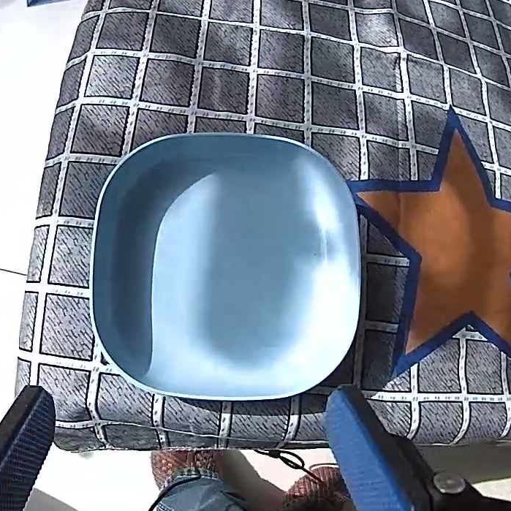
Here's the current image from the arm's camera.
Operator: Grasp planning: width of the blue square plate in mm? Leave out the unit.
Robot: 143
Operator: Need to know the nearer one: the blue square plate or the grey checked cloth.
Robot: blue square plate
